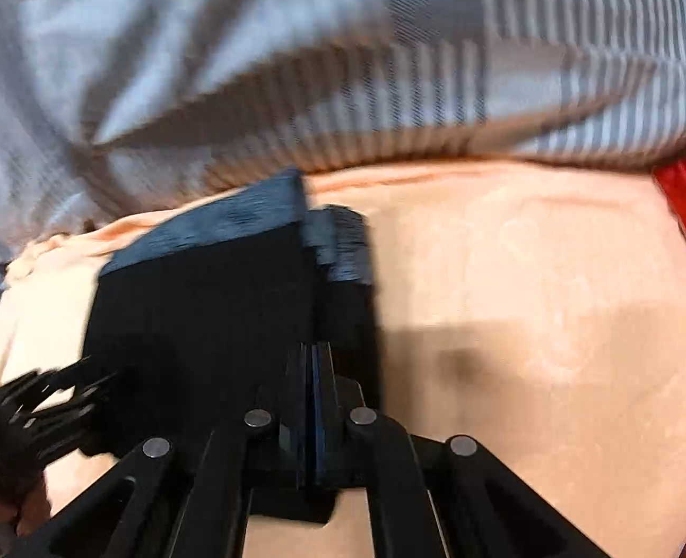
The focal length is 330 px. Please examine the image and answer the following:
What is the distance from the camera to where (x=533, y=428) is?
171 millimetres

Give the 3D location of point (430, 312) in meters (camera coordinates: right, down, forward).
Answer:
(0.059, 0.023, 0.211)

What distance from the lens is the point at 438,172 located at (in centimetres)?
23.4

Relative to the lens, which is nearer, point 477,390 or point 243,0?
point 243,0

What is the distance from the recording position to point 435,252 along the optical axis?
0.726 ft

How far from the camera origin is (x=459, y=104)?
0.183 metres

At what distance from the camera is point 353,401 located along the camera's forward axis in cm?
8.9

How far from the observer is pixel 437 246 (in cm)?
22.2

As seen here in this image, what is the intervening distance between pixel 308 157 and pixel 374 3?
137mm

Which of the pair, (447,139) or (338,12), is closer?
(338,12)

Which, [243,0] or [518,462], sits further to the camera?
[518,462]

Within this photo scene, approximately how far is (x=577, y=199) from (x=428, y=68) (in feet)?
0.522

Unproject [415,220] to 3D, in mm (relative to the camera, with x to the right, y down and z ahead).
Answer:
(53, -42, 231)

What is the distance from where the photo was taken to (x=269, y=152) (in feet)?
0.773

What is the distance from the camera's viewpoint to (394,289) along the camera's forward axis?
220 millimetres

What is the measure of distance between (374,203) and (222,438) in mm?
206

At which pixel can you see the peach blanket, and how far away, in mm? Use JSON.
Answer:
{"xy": [526, 307], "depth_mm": 197}

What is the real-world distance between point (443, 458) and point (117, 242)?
0.378 m

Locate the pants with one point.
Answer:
(207,301)
